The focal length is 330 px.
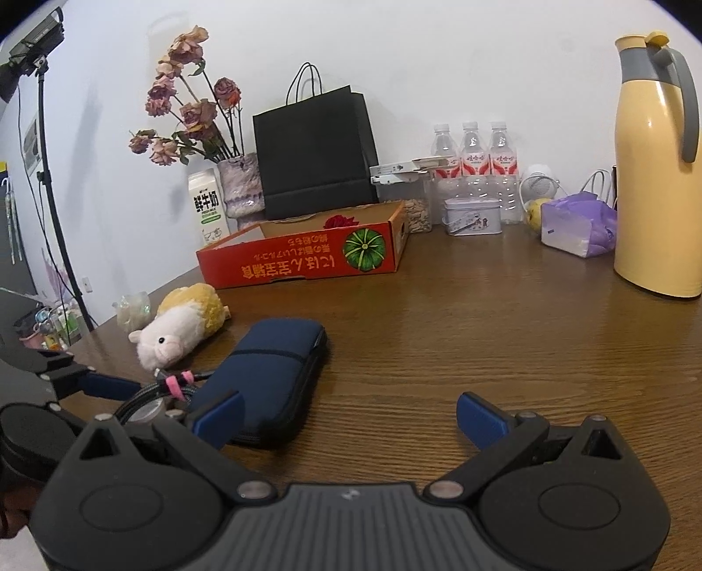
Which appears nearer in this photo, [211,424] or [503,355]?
[211,424]

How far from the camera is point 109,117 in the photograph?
832 millimetres

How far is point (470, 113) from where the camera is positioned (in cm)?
57.4

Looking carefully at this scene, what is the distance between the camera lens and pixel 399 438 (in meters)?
0.181

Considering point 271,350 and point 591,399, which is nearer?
point 591,399

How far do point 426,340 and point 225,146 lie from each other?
69.7 cm

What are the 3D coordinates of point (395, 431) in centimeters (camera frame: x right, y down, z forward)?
(2.6, 6.9, 18.7)

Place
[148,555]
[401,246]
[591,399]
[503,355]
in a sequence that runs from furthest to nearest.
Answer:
[401,246], [503,355], [591,399], [148,555]

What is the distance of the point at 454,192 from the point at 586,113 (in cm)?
38.8

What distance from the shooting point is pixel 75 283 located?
73.5 cm

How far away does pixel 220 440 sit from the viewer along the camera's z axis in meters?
0.111

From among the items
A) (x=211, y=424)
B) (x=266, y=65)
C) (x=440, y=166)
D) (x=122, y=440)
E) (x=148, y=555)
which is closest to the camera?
(x=148, y=555)

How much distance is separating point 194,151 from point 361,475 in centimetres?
80.6

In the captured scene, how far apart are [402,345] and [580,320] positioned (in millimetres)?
172

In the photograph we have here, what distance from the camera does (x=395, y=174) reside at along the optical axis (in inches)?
23.07

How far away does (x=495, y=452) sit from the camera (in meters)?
0.068

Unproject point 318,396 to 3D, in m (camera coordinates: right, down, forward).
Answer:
(-0.024, 0.058, 0.230)

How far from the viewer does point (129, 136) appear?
2.790ft

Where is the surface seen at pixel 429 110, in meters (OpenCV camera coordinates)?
(0.170, -0.455, 0.601)

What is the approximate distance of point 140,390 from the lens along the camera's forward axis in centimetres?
21.5

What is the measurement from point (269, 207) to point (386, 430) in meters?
0.643

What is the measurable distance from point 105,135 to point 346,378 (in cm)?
140.8

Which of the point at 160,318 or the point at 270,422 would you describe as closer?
the point at 270,422
